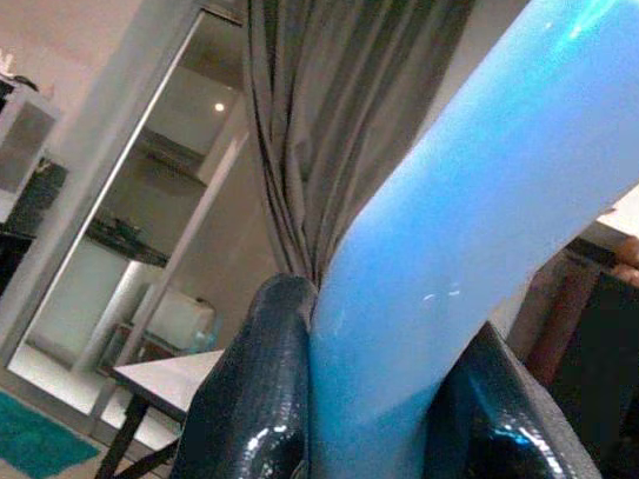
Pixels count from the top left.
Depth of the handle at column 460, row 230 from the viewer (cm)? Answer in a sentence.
The camera sees the handle at column 460, row 230 at a depth of 5.8 cm.
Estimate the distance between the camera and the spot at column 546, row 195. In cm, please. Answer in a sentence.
The scene depth at the spot at column 546, row 195 is 5.8 cm.
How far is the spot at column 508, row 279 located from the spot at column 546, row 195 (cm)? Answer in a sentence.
distance from the spot at column 508, row 279 to the spot at column 546, row 195 is roughly 1.1 cm
